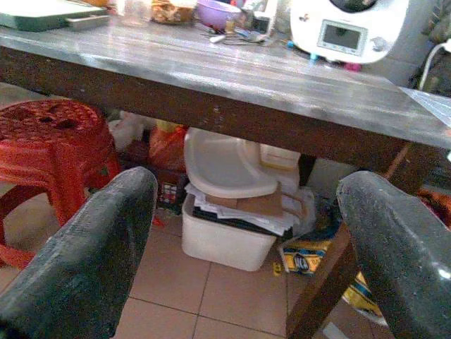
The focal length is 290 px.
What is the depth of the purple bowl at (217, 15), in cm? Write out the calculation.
Physical span ≈ 11.0 cm
Edge pixels: (197, 9), (234, 20)
Span in pixels = √((234 - 197)² + (20 - 9)²) = 39 px
Distance from the camera = focal length · physical span / span in pixels = 290 · 11.0 / 39 = 81.8 cm
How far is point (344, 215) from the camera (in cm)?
9.8
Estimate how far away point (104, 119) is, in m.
0.797
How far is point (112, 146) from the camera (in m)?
0.813
